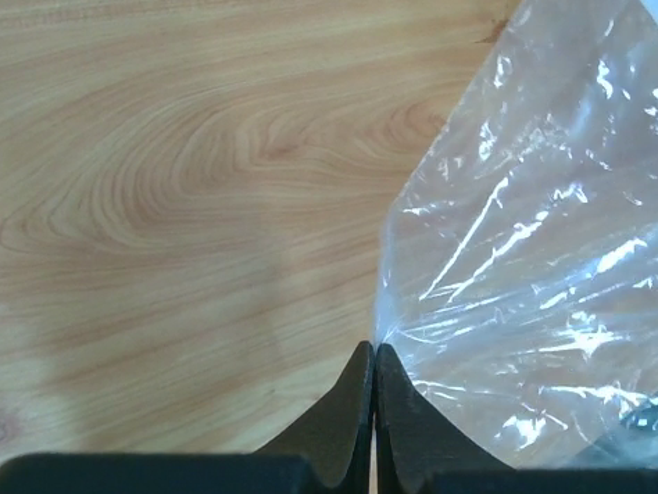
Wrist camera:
From where the picture was taken, the point at (349, 75) is about 223 mm away.
The distance between the lens and the point at (396, 117) is 229 mm.
The point at (118, 115) is at a depth of 186 mm.
Between the point at (396, 117) and the point at (310, 339), the distance is 100 mm.
In camera coordinates, the point at (310, 339) has a depth of 198 mm.
Ranking the point at (140, 13) and the point at (15, 256) by depth, the farther comes out as the point at (140, 13).
The distance of the point at (15, 256) from the point at (118, 115) is about 55 mm.
